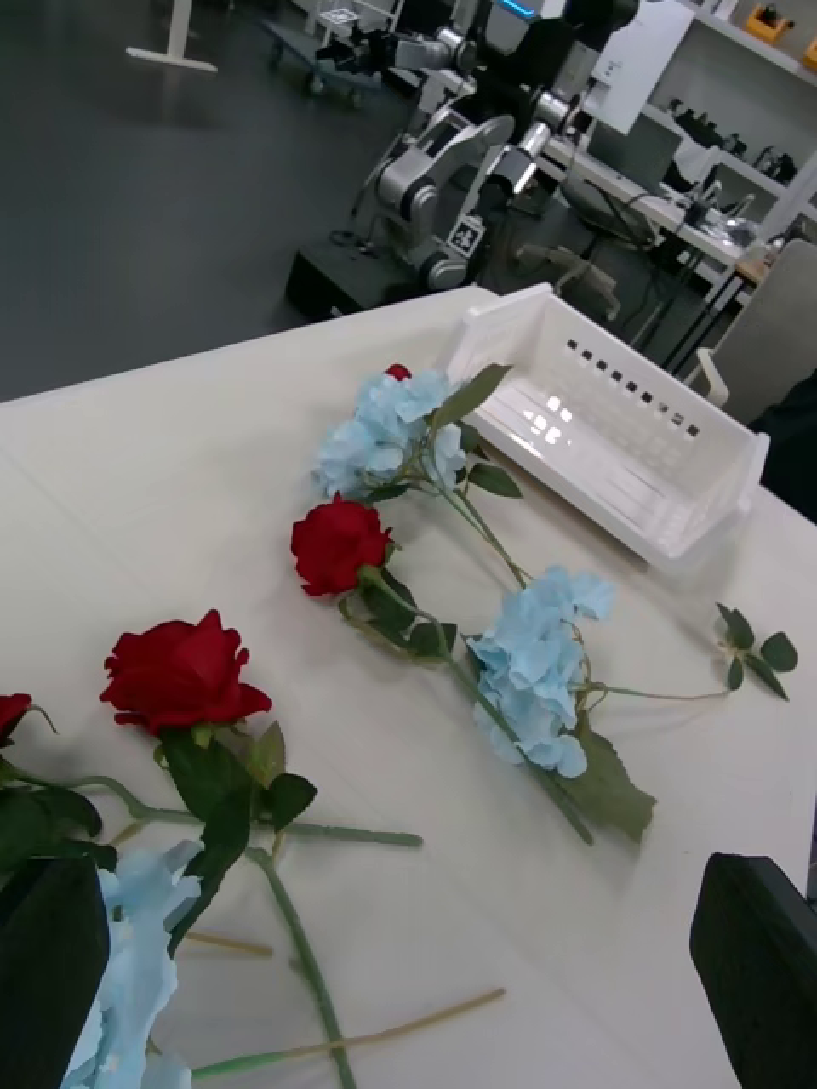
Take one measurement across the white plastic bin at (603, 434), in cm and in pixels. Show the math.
Physical size ≈ 36.1 cm
Edge pixels: (465, 326), (738, 526)
Size in the image = √((738 - 465)² + (526 - 326)²) = 338 px
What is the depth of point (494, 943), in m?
0.40
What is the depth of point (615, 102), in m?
2.55
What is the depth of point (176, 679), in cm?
36.0
